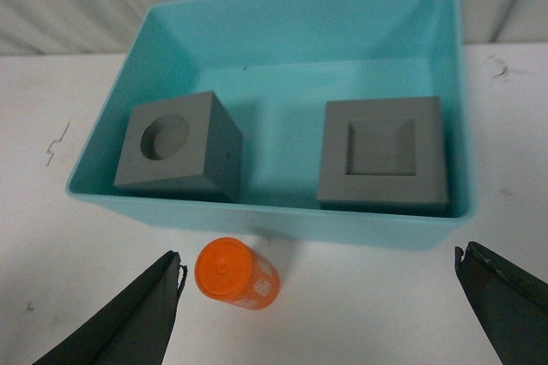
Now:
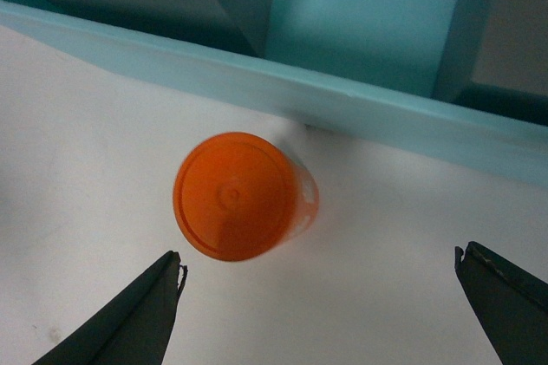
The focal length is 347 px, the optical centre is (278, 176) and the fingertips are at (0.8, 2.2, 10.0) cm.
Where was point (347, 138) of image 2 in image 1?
[291, 241]
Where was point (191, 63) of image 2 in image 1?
[199, 210]
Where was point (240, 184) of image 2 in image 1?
[226, 261]
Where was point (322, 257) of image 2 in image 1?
[284, 317]
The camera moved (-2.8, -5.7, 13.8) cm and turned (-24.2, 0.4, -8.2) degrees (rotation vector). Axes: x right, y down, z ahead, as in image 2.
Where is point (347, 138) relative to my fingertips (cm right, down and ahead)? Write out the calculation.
Match in image 1: (291, 241)
Lens distortion: small
With the camera's turn undone = (291, 241) rotated by (24.2, -0.4, 8.2) degrees = (290, 94)
Disparity in x = 290 - 347 = -57 px
Pixels from centre = 290 - 278 = 12 px
Depth = (focal length × move right - pixels from centre × move ahead) / disparity = (347 × (-2.8) - 12 × 13.8) / (-57) = (-971.6 - 165.6) / (-57) = -1137.2 / (-57) = 20.0 cm
Right of the camera = (x - centre x) × depth / focal length = (347 - 278) × 20.0 / 347 = 4.0 cm
Down from the camera = (y - centre y) × depth / focal length = (138 - 176) × 20.0 / 347 = -2.2 cm
Offset = (right, down, depth) - fingertips = (4.0, -2.2, 20.0) - (0.8, 2.2, 10.0) = (3.2, -4.4, 10.0) cm
Between the fingers? no
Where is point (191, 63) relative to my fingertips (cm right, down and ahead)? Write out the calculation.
Match in image 1: (199, 210)
Lens distortion: small
With the camera's turn undone = (199, 210) rotated by (24.2, -0.4, 8.2) degrees = (199, 47)
Disparity in y = 47 - 63 = -16 px
Pixels from centre = 47 - 176 = -129 px
Depth = (focal length × move down - pixels from centre × move ahead) / disparity = (347 × (-5.7) - (-129) × 13.8) / (-16) = (-1977.9 - (-1780.2)) / (-16) = -197.7 / (-16) = 12.4 cm
Right of the camera = (x - centre x) × depth / focal length = (191 - 278) × 12.4 / 347 = -3.1 cm
Down from the camera = (y - centre y) × depth / focal length = (63 - 176) × 12.4 / 347 = -4.0 cm
Offset = (right, down, depth) - fingertips = (-3.1, -4.0, 12.4) - (0.8, 2.2, 10.0) = (-3.9, -6.2, 2.4) cm
Between the fingers? no
